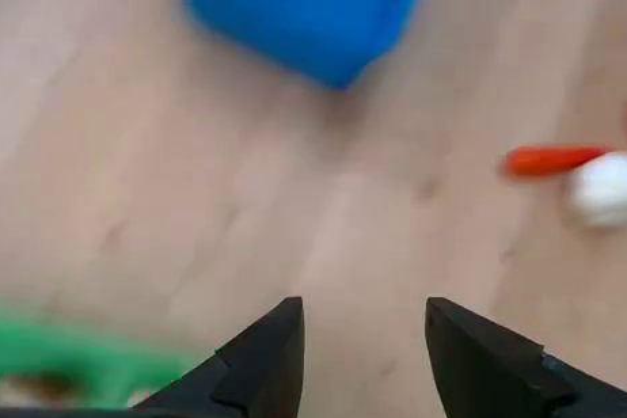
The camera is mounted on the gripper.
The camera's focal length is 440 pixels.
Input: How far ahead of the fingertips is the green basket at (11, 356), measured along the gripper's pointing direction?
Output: 56 mm.
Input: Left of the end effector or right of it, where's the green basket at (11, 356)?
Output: Left.
